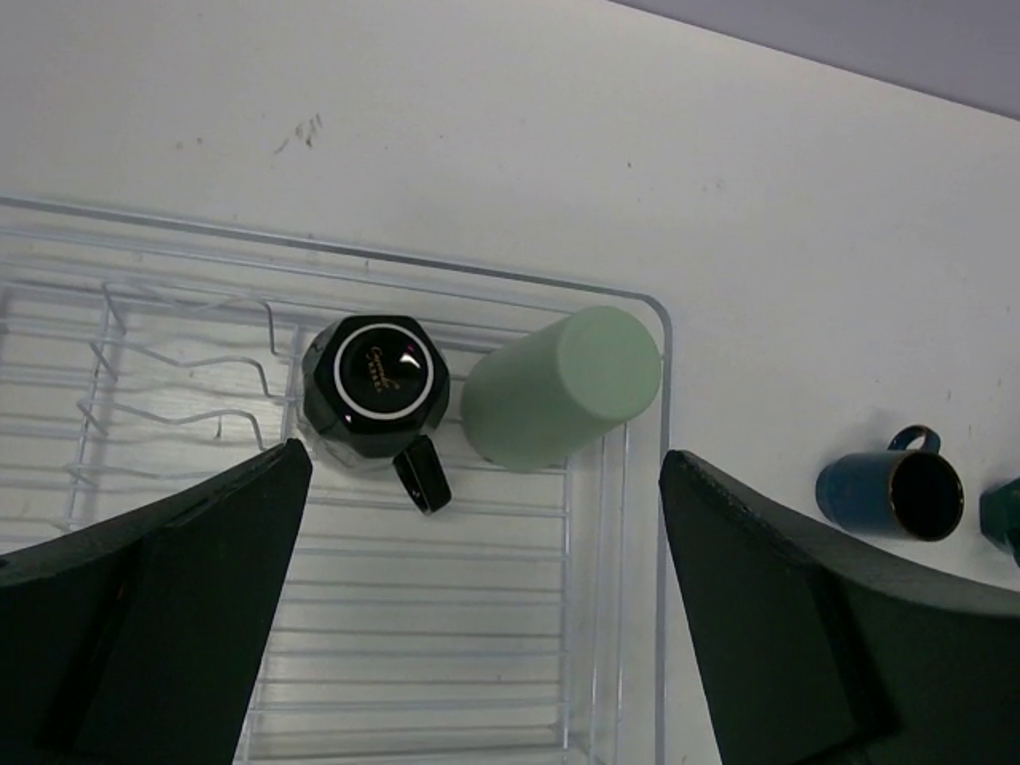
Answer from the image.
> Which way, leftward or rightward in the camera's view, must the mint green tumbler be slid to knock into the navy mug near (912, 490)?
rightward
> Which way would you flick the navy mug near (912, 490), left or right from the camera's view, to shrink its gap to the black mug near (376, 375)?
left
> Starting at the mint green tumbler and applying the offset to the black mug near (376, 375) twice, on which side of the black mug near (376, 375) do you land, right or left?
left
> Suppose the navy mug near (912, 490) and the black mug near (376, 375) were aligned directly in front of the lens, one behind the other. Which would be hidden, the black mug near (376, 375) or the navy mug near (912, 490)?
the navy mug
